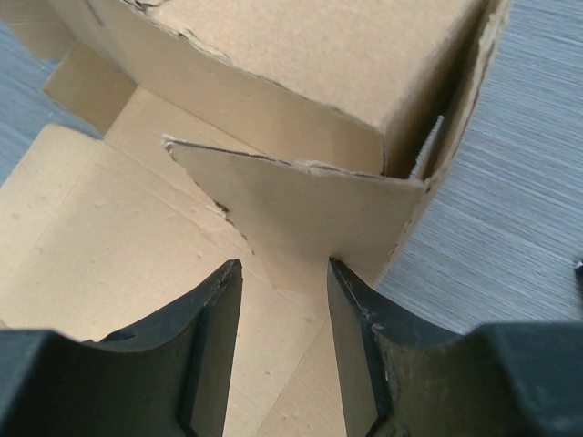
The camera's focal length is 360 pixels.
**Question:** How much distance separates the camera from point 520,330, in cm? Roughly is fine. Just the number.
**Answer:** 3

**Question:** How far into the scene is point 477,288, counting from the camera, in cm? Roughly is fine. Just the number.
**Answer:** 23

**Question:** distance camera point 370,304
Report lengths in cm. Roughly is fine. Just the number.
**Answer:** 9

